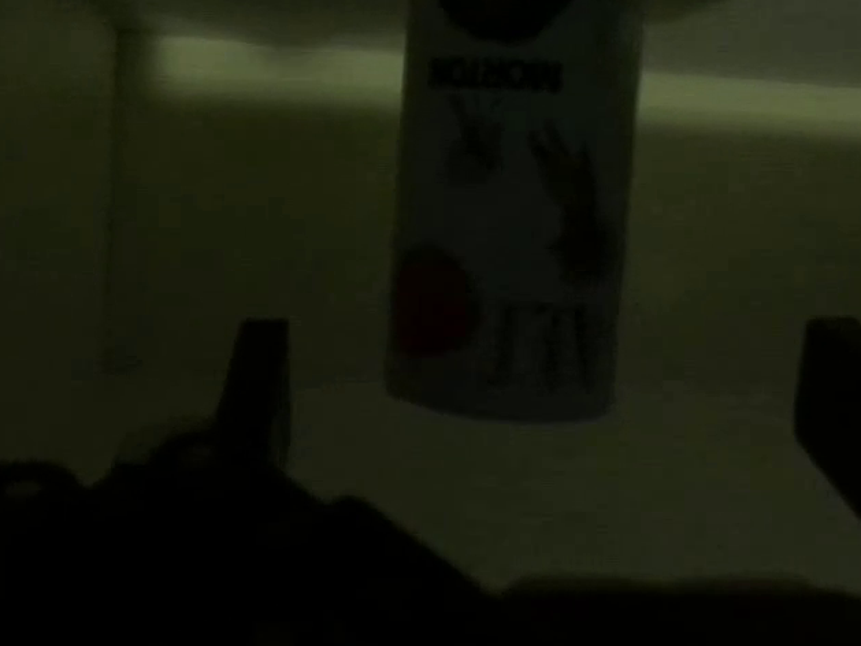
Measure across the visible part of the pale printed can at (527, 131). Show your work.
Real size ≈ 3.8 cm
Edges: (401, 123), (633, 138)
Size in pixels = √((633 - 401)² + (138 - 123)²) = 232 px
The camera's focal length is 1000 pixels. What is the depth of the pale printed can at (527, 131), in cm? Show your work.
Depth = focal length · real size / size in pixels = 1000 · 3.8 / 232 = 16.4 cm
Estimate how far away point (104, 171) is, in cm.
45.3
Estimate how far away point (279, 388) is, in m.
0.141
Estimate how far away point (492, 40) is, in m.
0.156
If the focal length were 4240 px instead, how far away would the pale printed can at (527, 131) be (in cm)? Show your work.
Depth = focal length · real size / size in pixels = 4240 · 3.8 / 232 = 69.4 cm
